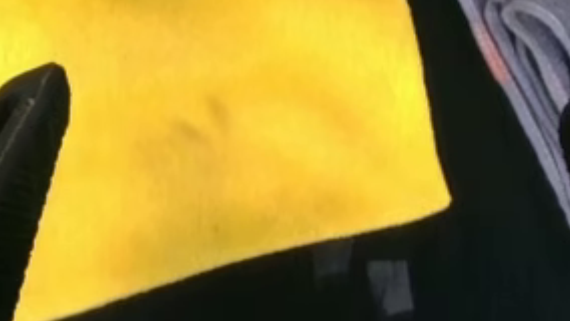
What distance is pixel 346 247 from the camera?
0.288 metres

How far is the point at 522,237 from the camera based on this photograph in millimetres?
316

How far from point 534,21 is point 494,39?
1.9cm

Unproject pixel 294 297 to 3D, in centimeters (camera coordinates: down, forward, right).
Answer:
(5.9, 28.0, 0.3)

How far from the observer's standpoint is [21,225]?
0.099 metres

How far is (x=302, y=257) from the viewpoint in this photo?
0.924ft

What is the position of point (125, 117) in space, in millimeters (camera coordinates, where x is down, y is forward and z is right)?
(-17, 252, -63)

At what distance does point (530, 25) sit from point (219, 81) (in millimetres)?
132

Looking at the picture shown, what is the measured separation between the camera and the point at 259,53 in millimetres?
267

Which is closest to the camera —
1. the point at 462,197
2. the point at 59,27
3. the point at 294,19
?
the point at 59,27

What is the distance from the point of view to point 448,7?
30.6 cm

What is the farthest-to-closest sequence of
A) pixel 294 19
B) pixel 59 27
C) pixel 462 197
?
pixel 462 197 → pixel 294 19 → pixel 59 27

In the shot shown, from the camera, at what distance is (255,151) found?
10.52 inches

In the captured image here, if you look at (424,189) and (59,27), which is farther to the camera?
(424,189)

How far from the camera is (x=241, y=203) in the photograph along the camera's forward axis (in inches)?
10.46

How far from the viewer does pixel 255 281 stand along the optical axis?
0.902 ft

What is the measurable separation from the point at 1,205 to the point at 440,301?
0.812 ft

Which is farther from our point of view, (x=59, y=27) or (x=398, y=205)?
(x=398, y=205)

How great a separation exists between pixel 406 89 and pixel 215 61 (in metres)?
0.085

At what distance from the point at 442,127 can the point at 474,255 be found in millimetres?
62

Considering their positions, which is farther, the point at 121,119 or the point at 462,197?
the point at 462,197

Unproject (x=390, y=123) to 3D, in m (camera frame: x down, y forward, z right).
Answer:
(-0.016, 0.285, 0.045)

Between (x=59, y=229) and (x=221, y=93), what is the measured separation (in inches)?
3.30
